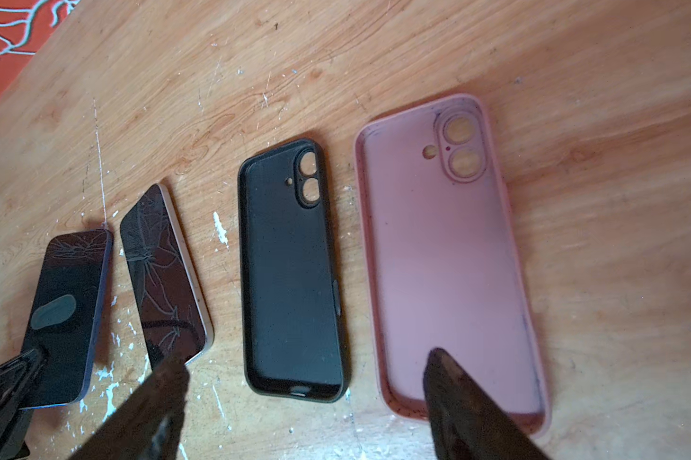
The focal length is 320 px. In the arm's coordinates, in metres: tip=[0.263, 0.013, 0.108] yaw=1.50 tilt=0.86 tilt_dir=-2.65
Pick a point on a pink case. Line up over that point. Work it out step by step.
Pink case: at (448, 253)
Spot straight below the gripper: (399, 323)
Gap right in the image ≈ 0.028 m
Gap up in the image ≈ 0.034 m
Image right, in the arm's axes = (cos(yaw), sin(yaw)) = (cos(1.50), sin(1.50)) = (0.071, 0.997)
Image up, in the arm's axes = (-sin(yaw), cos(yaw)) = (-0.997, 0.071)
Move = gap right × image right + gap up × image up = 0.028 × (0.071, 0.997) + 0.034 × (-0.997, 0.071) = (-0.032, 0.030) m
New position = tip + move = (0.263, 0.013) + (-0.032, 0.030) = (0.231, 0.043) m
Length of the move = √((-0.032)² + 0.030²) = 0.044 m
Lined up before the move (within 0.02 m)? 0.044 ≥ 0.02, so no
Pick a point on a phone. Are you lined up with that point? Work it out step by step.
Phone: at (75, 273)
Spot straight below the gripper: (399, 323)
Gap right in the image ≈ -0.334 m
Gap up in the image ≈ 0.020 m
Image right, in the arm's axes = (cos(yaw), sin(yaw)) = (cos(1.50), sin(1.50)) = (0.071, 0.997)
Image up, in the arm's axes = (-sin(yaw), cos(yaw)) = (-0.997, 0.071)
Move = gap right × image right + gap up × image up = -0.334 × (0.071, 0.997) + 0.020 × (-0.997, 0.071) = (-0.044, -0.332) m
New position = tip + move = (0.263, 0.013) + (-0.044, -0.332) = (0.219, -0.319) m
Length of the move = √((-0.044)² + (-0.332)²) = 0.335 m
Lined up (within 0.02 m)? 0.335 ≥ 0.02, so no
